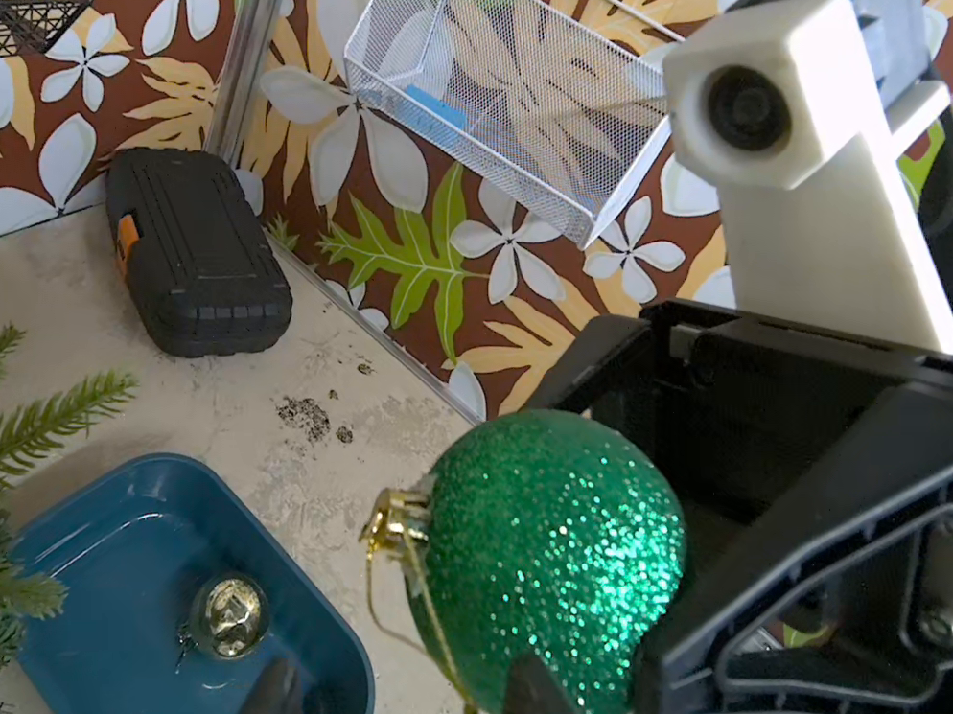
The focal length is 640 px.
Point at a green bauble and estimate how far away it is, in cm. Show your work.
Position in the image: (552, 506)
Endpoints: (425, 552), (679, 579)
Size in pixels = sqrt((679 - 425)**2 + (579 - 552)**2) = 255 px
Real size ~ 4.5 cm
Depth = focal length * real size / size in pixels = 640 * 4.5 / 255 = 11.3 cm
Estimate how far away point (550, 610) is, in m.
0.11
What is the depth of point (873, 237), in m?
0.14
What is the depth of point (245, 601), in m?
0.46
